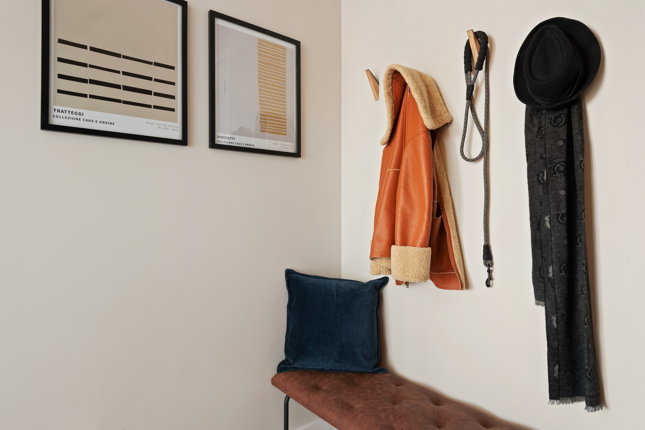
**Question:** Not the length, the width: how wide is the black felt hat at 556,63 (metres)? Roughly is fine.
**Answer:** 0.28 metres

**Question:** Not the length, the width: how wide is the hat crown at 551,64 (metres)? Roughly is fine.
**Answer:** 0.16 metres

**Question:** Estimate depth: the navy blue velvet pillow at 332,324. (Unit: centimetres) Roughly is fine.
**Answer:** 175 centimetres

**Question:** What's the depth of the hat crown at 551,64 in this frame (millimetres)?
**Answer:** 1196 millimetres

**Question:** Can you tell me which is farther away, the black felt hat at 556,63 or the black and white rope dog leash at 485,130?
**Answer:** the black and white rope dog leash

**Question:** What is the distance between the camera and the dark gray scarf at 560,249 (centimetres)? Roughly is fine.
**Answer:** 121 centimetres

